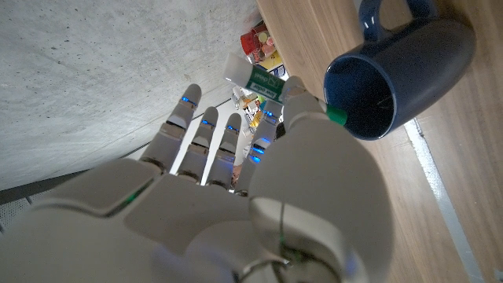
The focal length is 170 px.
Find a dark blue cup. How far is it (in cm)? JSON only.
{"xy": [390, 78], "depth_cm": 12.8}
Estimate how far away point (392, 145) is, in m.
0.274
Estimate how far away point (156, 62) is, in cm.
65.9
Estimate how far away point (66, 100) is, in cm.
59.9
